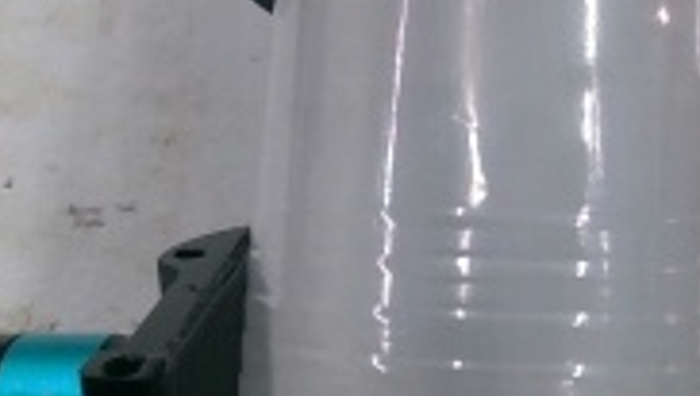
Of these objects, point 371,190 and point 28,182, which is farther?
point 28,182

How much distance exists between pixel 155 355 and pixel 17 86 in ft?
0.512

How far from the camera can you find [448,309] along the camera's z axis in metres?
0.092

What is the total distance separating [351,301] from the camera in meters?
0.096

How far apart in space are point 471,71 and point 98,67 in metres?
0.145

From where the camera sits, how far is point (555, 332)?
8.9 centimetres

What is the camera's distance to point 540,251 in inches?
3.58

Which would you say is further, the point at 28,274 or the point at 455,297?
the point at 28,274

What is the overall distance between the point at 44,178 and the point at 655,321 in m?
0.160

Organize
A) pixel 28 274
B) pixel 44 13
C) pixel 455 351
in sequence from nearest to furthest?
1. pixel 455 351
2. pixel 28 274
3. pixel 44 13

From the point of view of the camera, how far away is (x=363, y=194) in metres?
0.097

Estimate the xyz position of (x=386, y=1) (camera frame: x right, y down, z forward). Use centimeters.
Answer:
(0.5, -2.3, 10.0)

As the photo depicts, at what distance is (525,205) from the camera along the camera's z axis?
0.092m

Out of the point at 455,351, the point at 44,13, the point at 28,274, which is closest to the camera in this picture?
the point at 455,351

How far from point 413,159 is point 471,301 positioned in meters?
0.018

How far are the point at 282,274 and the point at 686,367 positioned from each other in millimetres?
48

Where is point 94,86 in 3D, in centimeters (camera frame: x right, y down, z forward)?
(-6.2, -2.7, 21.6)

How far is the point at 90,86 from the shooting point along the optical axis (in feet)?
0.707

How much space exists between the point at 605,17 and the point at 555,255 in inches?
1.08

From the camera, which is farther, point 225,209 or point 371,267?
point 225,209

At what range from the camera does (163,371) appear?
79mm

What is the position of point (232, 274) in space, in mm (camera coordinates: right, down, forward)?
(-14, 10, 105)

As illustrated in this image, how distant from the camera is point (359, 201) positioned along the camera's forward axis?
0.097m
